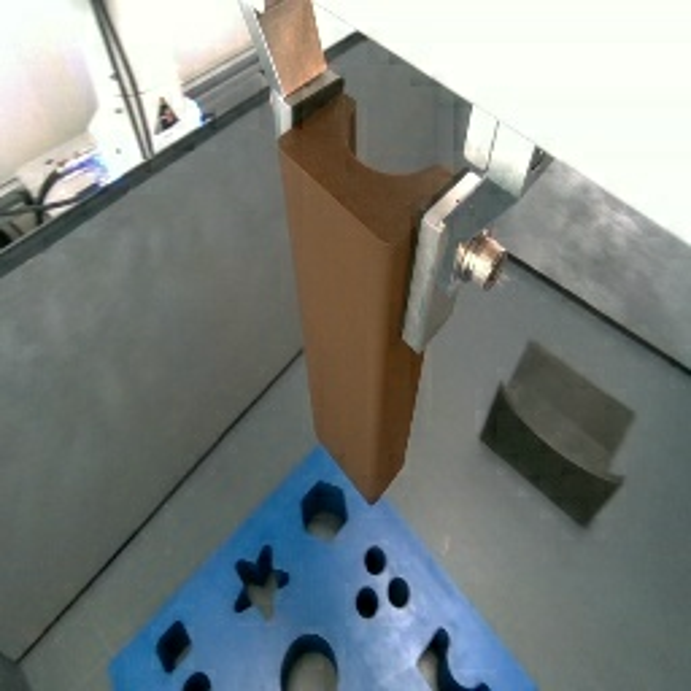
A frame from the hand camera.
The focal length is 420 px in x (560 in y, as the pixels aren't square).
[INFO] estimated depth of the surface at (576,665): 36 centimeters.
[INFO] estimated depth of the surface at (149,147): 57 centimeters.
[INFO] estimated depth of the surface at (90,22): 49 centimeters.
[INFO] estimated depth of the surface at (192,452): 44 centimeters.
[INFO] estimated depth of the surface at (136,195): 41 centimeters.
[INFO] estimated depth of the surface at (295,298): 51 centimeters.
